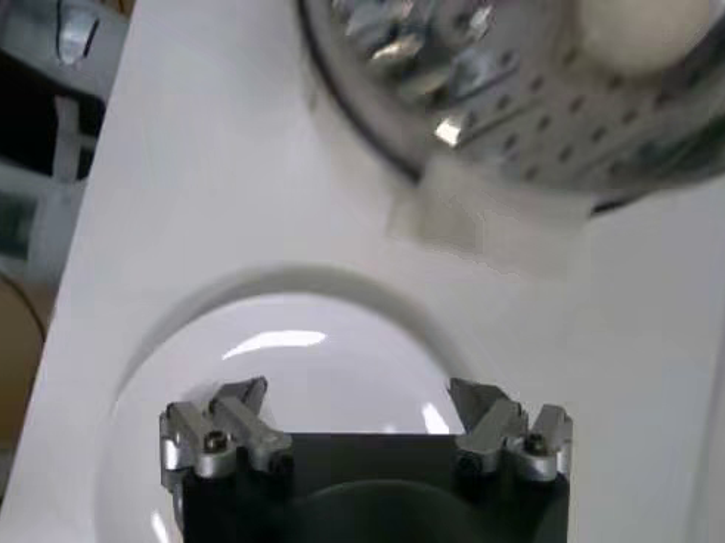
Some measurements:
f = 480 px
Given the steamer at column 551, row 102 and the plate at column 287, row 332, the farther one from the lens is the plate.
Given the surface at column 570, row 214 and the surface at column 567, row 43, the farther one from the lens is the surface at column 567, row 43.
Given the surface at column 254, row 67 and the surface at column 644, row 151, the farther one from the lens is the surface at column 254, row 67.
